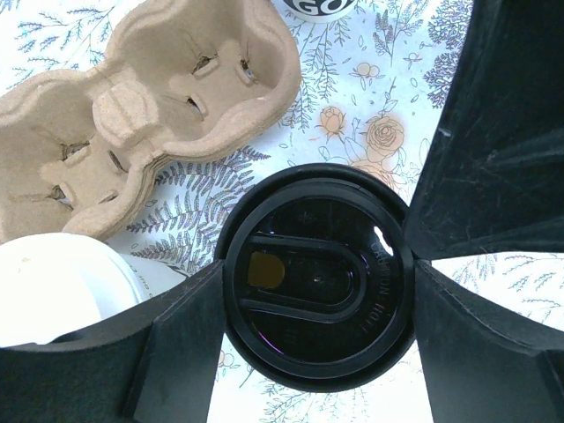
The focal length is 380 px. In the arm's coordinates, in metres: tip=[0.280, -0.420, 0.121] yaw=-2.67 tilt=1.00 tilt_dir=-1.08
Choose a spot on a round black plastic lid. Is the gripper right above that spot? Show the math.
Round black plastic lid: at (314, 251)
Going straight down, the gripper lands at: (322, 263)
Offset right in the picture: about -0.003 m
Offset up in the picture: about 0.004 m
Picture right, in the arm's axes = (cos(yaw), sin(yaw)) = (cos(-2.67), sin(-2.67)) = (-0.891, -0.454)
Picture up, in the arm's axes = (-sin(yaw), cos(yaw)) = (0.454, -0.891)
Move = offset right * picture right + offset up * picture up = -0.003 * (-0.891, -0.454) + 0.004 * (0.454, -0.891) = (0.004, -0.002) m
Goal = tip + move = (0.280, -0.420) + (0.004, -0.002) = (0.284, -0.422) m
Distance to move = sqrt(0.004^2 + (-0.002)^2) = 0.004 m
Lined up (within 0.02 m)? 0.004 < 0.02, so yes
